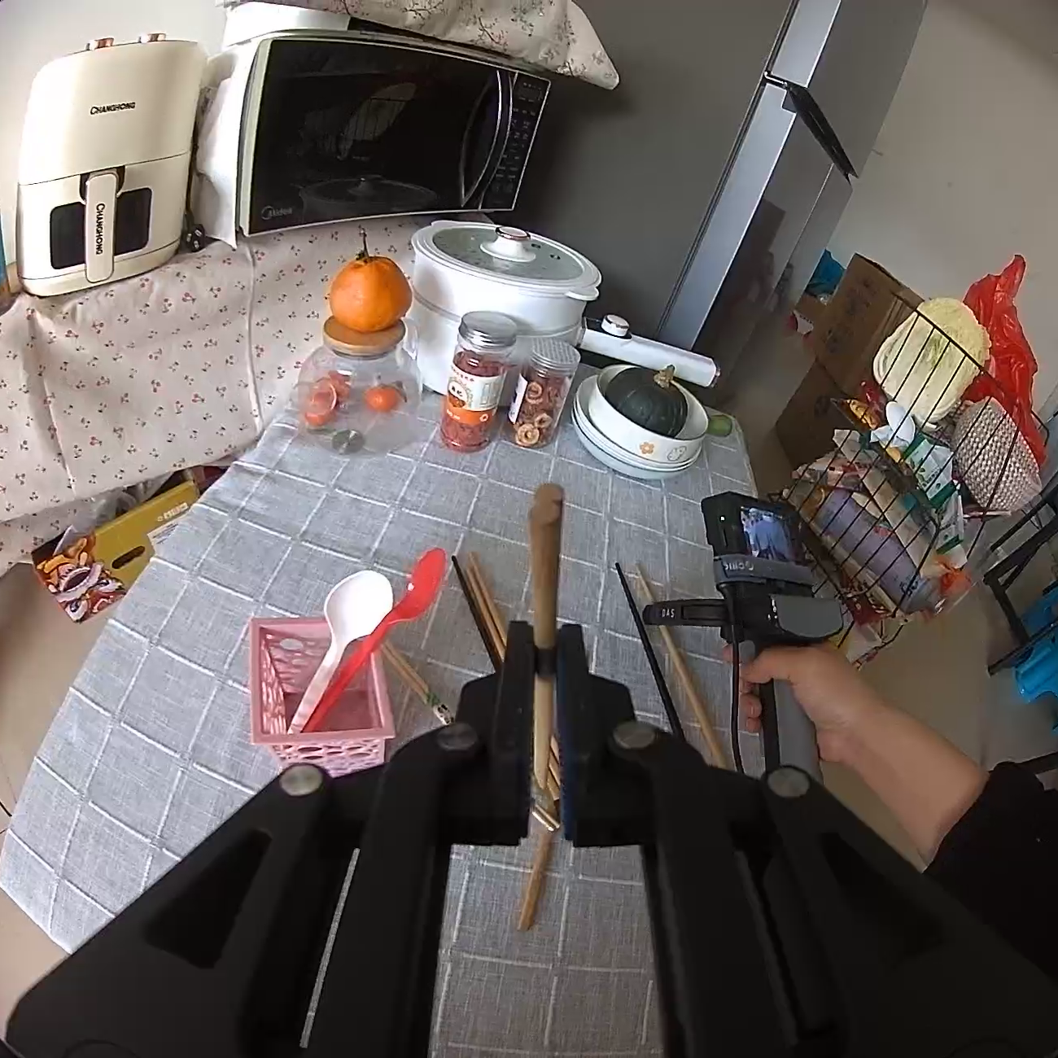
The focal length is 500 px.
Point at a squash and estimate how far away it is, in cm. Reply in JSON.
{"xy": [649, 398], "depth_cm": 54.2}
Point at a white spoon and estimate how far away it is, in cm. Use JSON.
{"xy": [360, 601], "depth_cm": 25.3}
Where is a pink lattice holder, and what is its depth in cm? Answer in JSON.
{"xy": [287, 652], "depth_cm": 27.3}
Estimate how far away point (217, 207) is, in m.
0.420
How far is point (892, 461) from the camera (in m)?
0.543
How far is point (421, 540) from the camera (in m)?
0.447
